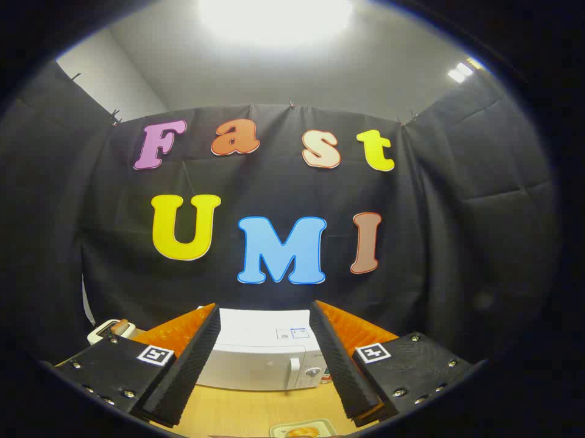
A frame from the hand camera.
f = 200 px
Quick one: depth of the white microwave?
Somewhere near 359 millimetres.

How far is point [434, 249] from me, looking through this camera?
The camera is 787 millimetres from point [434, 249].

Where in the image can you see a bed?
I don't see a bed.

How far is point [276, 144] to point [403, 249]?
I get 805 millimetres.

